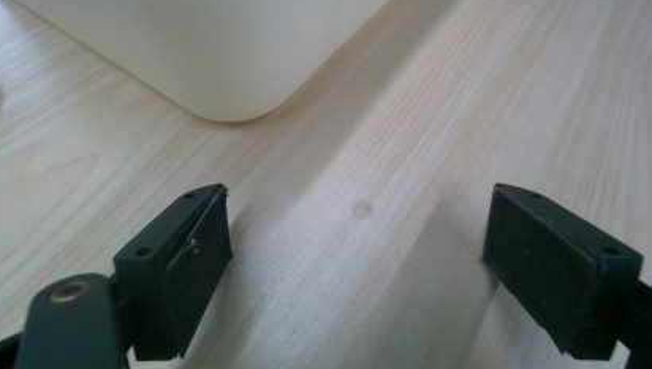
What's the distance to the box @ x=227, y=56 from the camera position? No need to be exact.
97 mm.
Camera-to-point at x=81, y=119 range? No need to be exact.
The camera is 126 mm from the point at x=81, y=119.
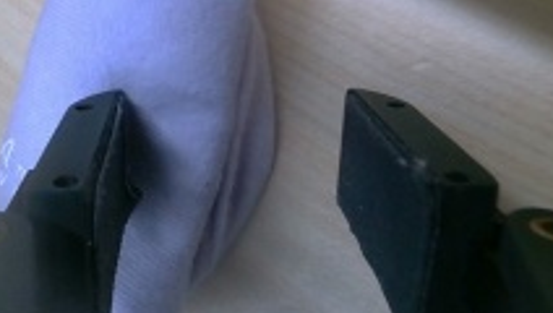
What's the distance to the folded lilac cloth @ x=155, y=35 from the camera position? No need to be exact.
88 mm.
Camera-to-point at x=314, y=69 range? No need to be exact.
The camera is 116 mm from the point at x=314, y=69.
